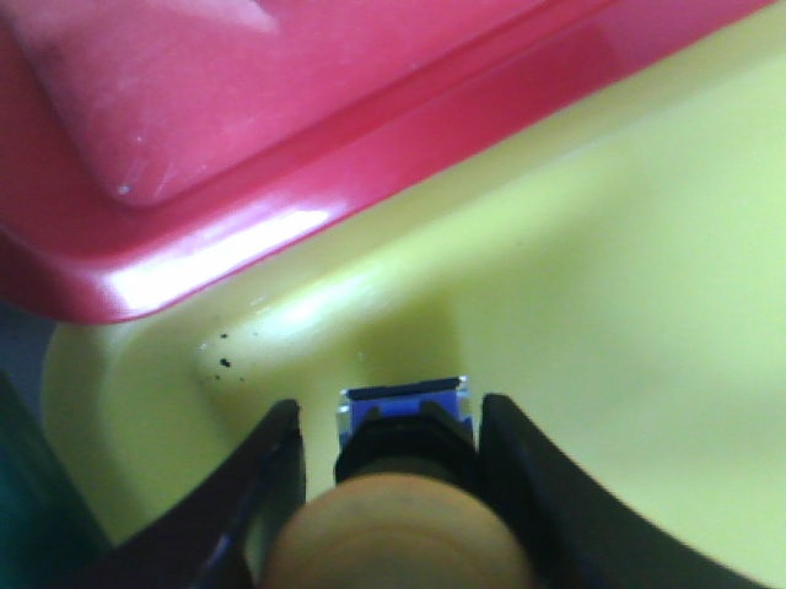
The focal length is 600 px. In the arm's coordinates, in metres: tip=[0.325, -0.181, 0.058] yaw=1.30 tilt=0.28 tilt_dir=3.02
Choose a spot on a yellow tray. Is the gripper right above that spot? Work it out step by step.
Yellow tray: pixel (591, 269)
Spot straight below the gripper: (404, 446)
Error right in the image ≈ 0.047 m
Error up in the image ≈ 0.030 m
Image right, in the arm's axes = (cos(yaw), sin(yaw)) = (cos(1.30), sin(1.30)) = (0.267, 0.964)
Image up, in the arm's axes = (-sin(yaw), cos(yaw)) = (-0.964, 0.267)
Move = error right × image right + error up × image up = 0.047 × (0.267, 0.964) + 0.030 × (-0.964, 0.267) = (-0.016, 0.053) m
Target = tip + move = (0.325, -0.181) + (-0.016, 0.053) = (0.309, -0.128) m
Distance to move = √((-0.016)² + 0.053²) = 0.055 m
Lined up (within 0.02 m)? 0.055 ≥ 0.02, so no
